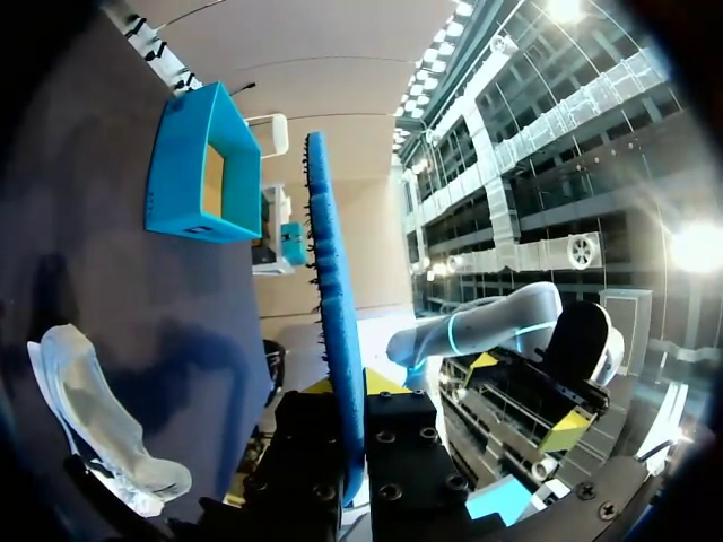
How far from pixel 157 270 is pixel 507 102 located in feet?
19.73

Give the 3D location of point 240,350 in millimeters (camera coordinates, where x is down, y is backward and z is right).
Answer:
(252, -717, -407)

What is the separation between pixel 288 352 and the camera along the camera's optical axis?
2187mm

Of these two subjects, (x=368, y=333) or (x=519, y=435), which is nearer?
(x=368, y=333)

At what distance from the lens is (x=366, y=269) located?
2.48 metres

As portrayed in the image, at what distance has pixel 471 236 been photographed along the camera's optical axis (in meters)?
5.57

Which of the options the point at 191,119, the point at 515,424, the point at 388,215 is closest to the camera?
the point at 191,119

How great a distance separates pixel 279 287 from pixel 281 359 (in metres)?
0.83

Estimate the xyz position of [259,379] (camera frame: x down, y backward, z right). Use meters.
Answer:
(0.420, -0.850, -0.407)

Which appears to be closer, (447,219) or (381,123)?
(381,123)

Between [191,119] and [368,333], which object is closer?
[191,119]

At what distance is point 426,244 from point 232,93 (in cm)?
679.8

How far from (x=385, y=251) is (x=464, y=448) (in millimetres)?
6529

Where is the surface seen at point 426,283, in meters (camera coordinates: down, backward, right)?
(0.230, -7.537, 2.173)

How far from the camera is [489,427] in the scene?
187.44 inches

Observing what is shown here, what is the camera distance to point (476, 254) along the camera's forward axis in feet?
17.30

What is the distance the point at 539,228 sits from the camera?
384.0 cm

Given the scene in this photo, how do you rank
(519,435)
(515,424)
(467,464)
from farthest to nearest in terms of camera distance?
(467,464) → (515,424) → (519,435)

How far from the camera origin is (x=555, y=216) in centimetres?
337.5

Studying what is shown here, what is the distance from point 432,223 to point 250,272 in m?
6.71

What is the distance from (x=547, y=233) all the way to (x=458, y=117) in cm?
351.0

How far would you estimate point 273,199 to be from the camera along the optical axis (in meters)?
1.98

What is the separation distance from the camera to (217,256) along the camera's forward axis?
62.7cm
